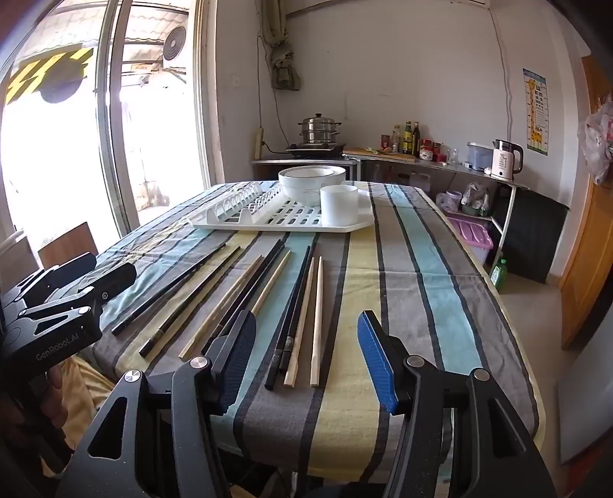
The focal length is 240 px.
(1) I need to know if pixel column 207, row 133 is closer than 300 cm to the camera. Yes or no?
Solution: yes
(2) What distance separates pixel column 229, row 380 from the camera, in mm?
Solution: approximately 74 mm
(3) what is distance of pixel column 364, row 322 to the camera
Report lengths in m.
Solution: approximately 0.109 m
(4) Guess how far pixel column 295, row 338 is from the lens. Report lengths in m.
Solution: approximately 0.209 m
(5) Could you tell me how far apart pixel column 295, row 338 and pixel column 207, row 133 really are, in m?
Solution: approximately 1.448 m
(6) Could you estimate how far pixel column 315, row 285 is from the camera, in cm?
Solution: approximately 28.3 cm
